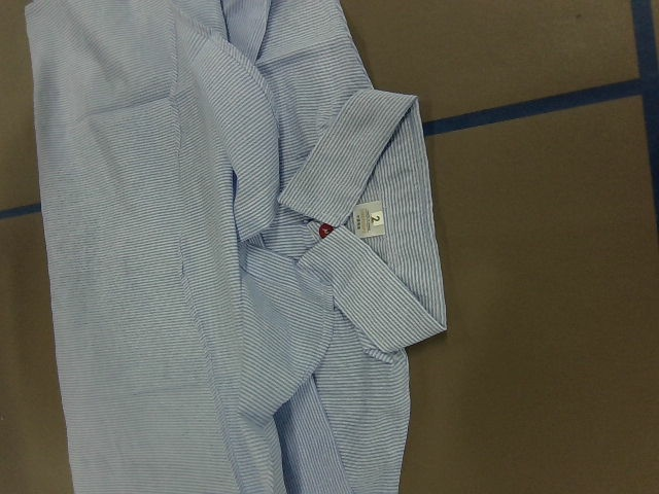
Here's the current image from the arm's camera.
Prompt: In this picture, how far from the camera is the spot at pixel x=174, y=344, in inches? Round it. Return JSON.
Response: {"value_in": 16}

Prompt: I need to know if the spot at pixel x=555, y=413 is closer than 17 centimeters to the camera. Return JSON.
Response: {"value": false}

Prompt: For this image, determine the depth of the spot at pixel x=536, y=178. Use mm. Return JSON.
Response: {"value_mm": 306}

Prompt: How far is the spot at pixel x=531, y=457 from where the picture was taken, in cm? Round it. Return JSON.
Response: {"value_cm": 31}

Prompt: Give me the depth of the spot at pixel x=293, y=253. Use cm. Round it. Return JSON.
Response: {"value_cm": 37}

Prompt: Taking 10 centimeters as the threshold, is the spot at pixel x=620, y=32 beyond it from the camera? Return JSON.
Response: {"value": true}

